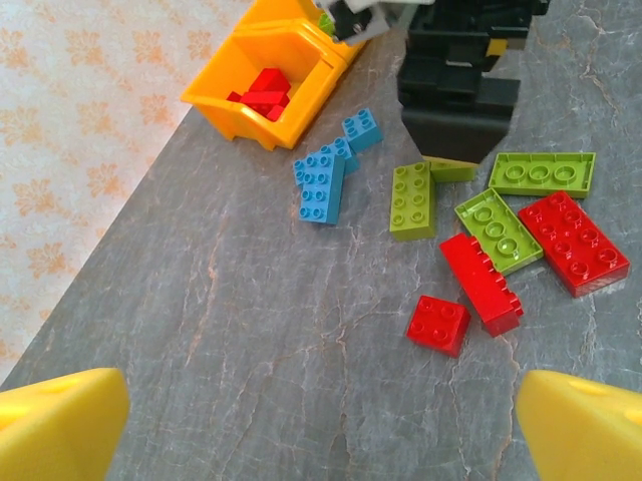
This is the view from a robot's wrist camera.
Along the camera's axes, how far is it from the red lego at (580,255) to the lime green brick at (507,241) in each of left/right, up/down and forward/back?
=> Left by 0.028 m, up by 0.009 m, forward by 0.034 m.
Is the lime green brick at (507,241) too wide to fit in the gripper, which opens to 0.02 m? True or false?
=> True.
